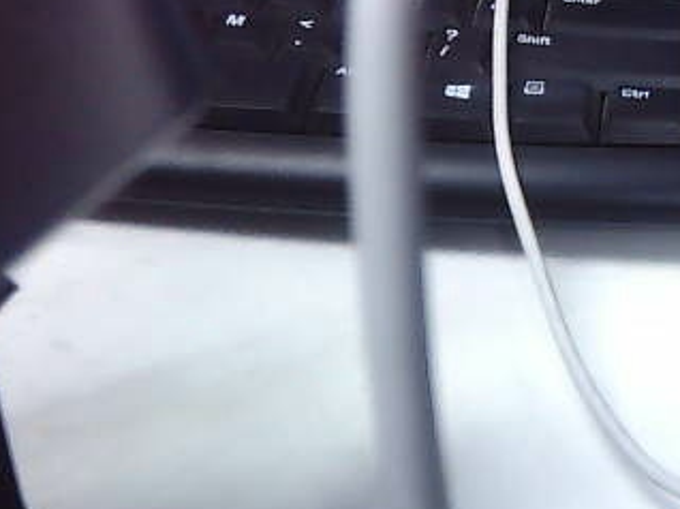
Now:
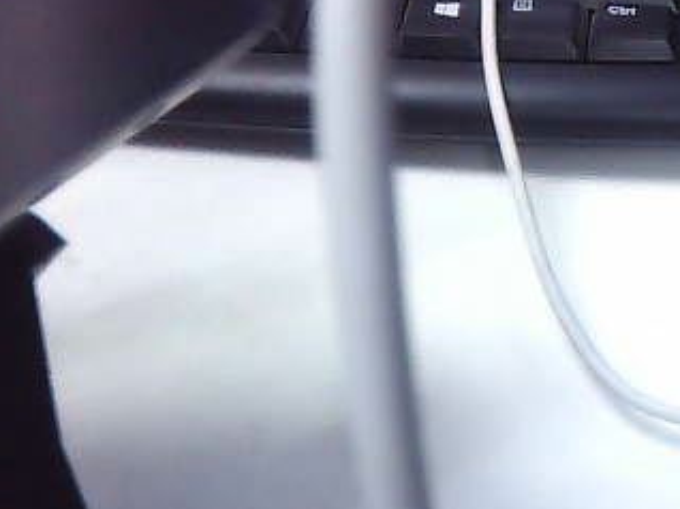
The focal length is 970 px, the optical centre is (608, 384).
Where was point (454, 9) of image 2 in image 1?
[465, 91]
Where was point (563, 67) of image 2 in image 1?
[576, 150]
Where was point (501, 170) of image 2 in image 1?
[517, 249]
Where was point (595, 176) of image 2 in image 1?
[607, 258]
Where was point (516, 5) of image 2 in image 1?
[527, 88]
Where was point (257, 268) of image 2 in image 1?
[259, 352]
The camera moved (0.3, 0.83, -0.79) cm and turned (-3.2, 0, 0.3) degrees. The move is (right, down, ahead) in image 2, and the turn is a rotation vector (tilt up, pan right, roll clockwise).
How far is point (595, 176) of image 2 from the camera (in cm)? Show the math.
In image 1: (607, 258)
Lens distortion: small
With the camera's turn undone = (607, 258) rotated by (3.2, 0, -0.3) degrees = (606, 202)
Parallax in y = 202 - 176 = 26 px
Pixels from centre = 202 - 384 = -182 px
Depth = (focal length × move down - pixels from centre × move ahead) / parallax = (970 × 0.83 - (-182) × (-0.79)) / 26 = (805.1 - 143.78) / 26 = 661.32 / 26 = 25.4 cm
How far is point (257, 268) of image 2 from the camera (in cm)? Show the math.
In image 1: (259, 352)
Lens distortion: small
With the camera's turn undone = (259, 352) rotated by (3.2, 0, -0.3) degrees = (258, 299)
Parallax in y = 299 - 268 = 31 px
Pixels from centre = 299 - 384 = -85 px
Depth = (focal length × move down - pixels from centre × move ahead) / parallax = (970 × 0.83 - (-85) × (-0.79)) / 31 = (805.1 - 67.15) / 31 = 737.95 / 31 = 23.8 cm
